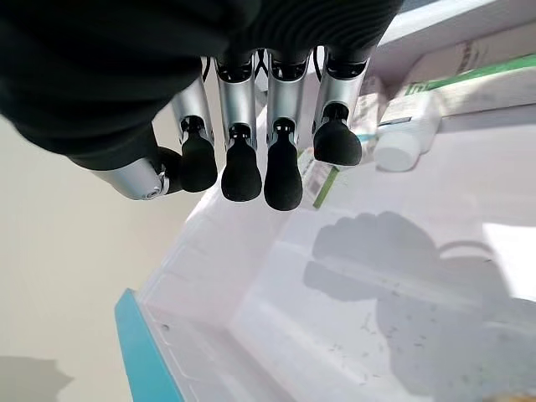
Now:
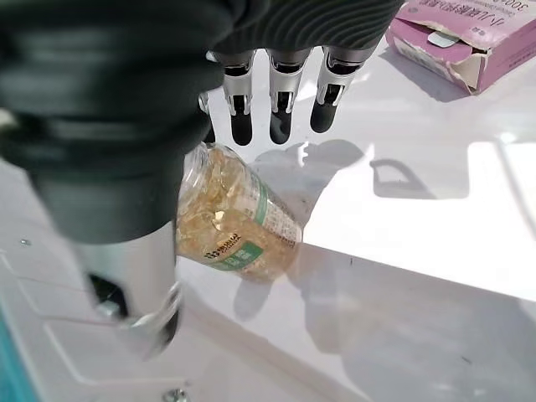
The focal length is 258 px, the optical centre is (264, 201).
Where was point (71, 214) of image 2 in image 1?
moved
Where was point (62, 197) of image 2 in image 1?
moved
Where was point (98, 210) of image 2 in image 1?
moved
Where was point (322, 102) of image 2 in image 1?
moved
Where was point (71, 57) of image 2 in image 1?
moved
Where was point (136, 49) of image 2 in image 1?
on the gripper
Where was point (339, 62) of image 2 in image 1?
on the gripper
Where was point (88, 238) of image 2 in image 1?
moved
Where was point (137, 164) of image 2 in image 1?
on the gripper
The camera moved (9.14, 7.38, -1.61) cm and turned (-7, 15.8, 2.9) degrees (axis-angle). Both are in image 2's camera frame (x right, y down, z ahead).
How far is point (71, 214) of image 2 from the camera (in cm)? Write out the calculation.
In image 1: it moved, so can't triangulate
Estimated depth ≈ 5.3 cm
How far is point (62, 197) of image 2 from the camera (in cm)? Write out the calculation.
In image 1: it moved, so can't triangulate
Estimated depth ≈ 5.0 cm
